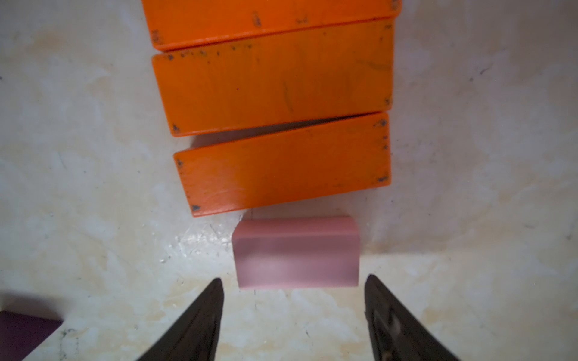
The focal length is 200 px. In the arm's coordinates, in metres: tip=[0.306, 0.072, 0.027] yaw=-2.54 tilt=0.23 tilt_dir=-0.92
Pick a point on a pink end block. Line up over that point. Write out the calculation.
Pink end block: at (295, 252)
Going straight down, the gripper lands at: (290, 291)
Offset right in the image ~ 0.002 m
Offset up in the image ~ 0.019 m
Image right, in the arm's axes = (cos(yaw), sin(yaw)) = (cos(-2.54), sin(-2.54)) = (-0.824, -0.566)
Image up, in the arm's axes = (-sin(yaw), cos(yaw)) = (0.566, -0.824)
Move = offset right * image right + offset up * image up = 0.002 * (-0.824, -0.566) + 0.019 * (0.566, -0.824) = (0.009, -0.017) m
Target = tip + move = (0.306, 0.072) + (0.009, -0.017) = (0.315, 0.055) m
Distance to move = sqrt(0.009**2 + (-0.017)**2) = 0.019 m
Lined up before the move (within 0.02 m)? 0.019 < 0.02, so yes
